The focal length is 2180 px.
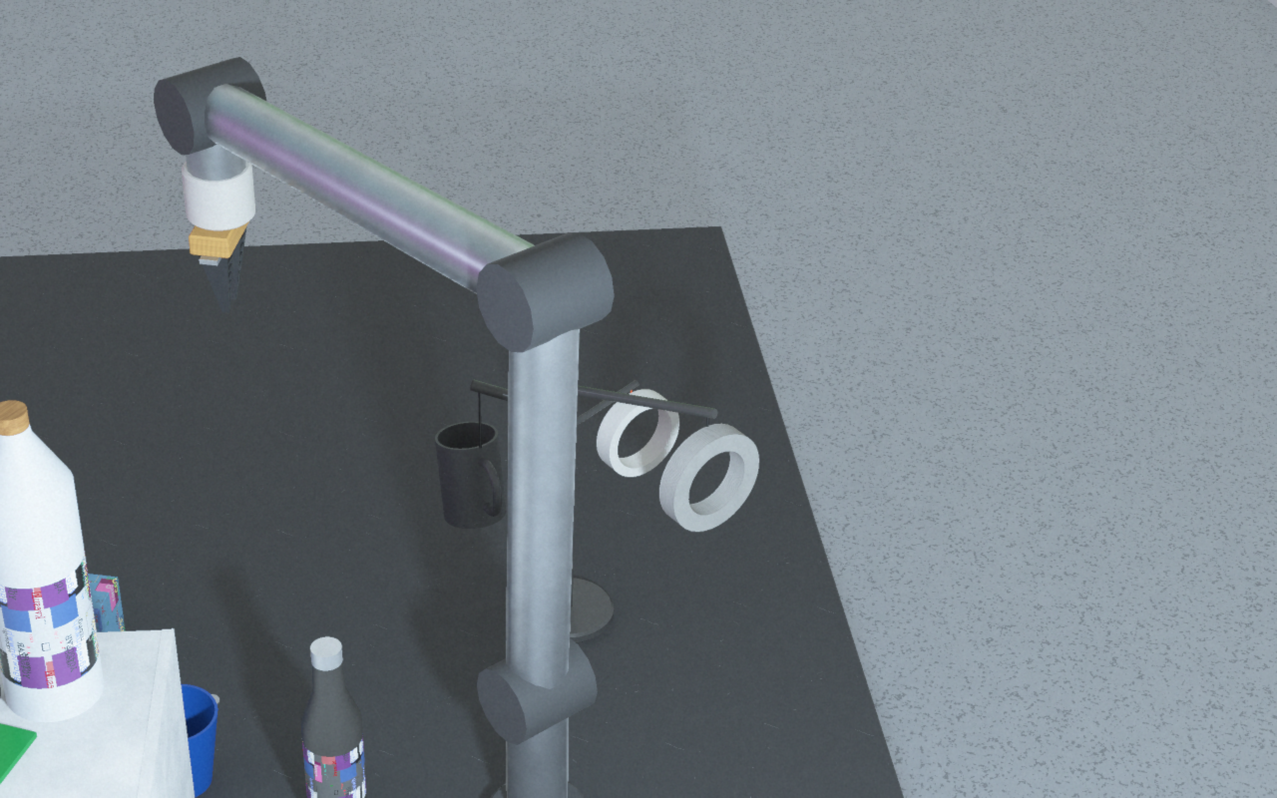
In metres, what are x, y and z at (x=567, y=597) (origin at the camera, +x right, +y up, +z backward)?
(-0.066, -0.184, -2.033)

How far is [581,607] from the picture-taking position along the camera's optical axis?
2.506 m

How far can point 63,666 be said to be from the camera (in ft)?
6.361

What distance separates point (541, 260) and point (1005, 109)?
359.5 cm

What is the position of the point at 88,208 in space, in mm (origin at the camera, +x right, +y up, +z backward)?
(-1192, 412, -4728)

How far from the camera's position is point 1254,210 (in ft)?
15.908

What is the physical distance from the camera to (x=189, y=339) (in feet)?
9.780

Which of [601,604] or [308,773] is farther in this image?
[601,604]

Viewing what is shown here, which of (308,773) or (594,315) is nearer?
(594,315)

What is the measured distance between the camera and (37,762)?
192.5cm

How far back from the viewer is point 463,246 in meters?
1.888

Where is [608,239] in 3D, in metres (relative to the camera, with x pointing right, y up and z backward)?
(-0.045, 0.236, -3.234)

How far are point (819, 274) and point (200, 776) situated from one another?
8.386 feet

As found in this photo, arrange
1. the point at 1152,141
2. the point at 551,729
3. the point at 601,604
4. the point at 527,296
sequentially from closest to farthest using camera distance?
the point at 527,296 → the point at 551,729 → the point at 601,604 → the point at 1152,141

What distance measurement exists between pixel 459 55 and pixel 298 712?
3266mm

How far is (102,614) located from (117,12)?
11.514 ft

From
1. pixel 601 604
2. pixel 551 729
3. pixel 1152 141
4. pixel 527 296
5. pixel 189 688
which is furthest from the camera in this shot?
pixel 1152 141

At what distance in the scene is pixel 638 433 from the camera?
282.2cm

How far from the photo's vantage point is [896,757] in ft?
11.067

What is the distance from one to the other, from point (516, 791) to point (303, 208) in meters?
2.776

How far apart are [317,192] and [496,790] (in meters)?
0.644

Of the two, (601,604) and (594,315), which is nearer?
(594,315)

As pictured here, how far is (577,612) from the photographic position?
2.499 metres
